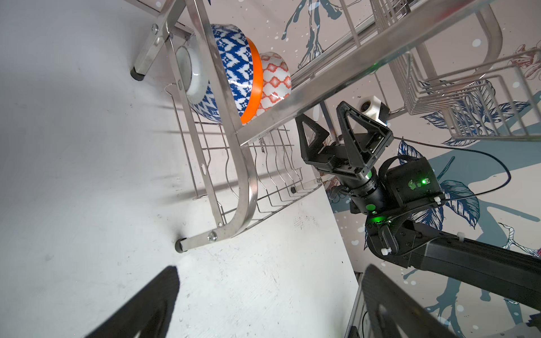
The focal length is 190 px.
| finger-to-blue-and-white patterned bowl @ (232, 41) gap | 21.0 cm |
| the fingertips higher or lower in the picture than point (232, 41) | lower |
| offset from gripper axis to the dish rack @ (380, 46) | 5.9 cm right, then 9.5 cm up |
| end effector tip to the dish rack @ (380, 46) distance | 12.3 cm |
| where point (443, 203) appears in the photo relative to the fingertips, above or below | above |
